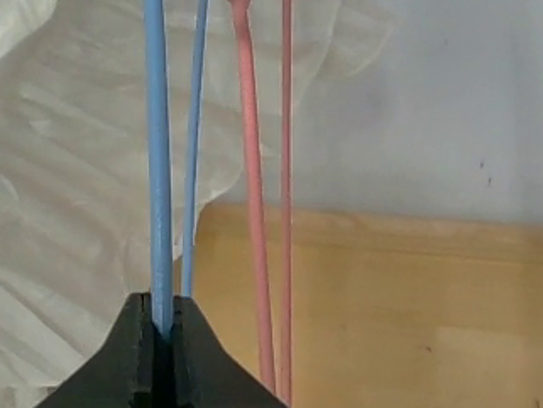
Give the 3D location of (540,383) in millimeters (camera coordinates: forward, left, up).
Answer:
(571, -217, -147)

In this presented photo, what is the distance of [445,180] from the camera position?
658 millimetres

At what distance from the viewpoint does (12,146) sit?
0.30m

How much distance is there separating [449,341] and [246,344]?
0.18 m

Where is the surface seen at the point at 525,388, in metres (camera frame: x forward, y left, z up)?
(0.571, -0.205, -0.151)

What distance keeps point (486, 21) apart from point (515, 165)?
165 mm

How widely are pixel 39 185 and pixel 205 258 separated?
351 millimetres

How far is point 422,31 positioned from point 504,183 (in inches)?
7.42

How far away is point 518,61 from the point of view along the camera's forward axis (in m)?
0.69

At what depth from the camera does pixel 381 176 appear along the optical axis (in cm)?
66.9

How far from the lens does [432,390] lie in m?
0.58

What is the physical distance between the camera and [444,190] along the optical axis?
65.4cm

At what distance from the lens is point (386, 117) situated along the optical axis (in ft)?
2.27

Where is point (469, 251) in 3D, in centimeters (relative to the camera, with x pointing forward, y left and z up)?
(60.9, -17.0, -4.2)

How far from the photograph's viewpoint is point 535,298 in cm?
59.8

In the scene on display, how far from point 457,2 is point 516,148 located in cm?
17.8

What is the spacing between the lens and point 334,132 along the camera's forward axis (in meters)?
0.70

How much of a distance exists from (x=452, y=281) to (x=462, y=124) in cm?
16.1
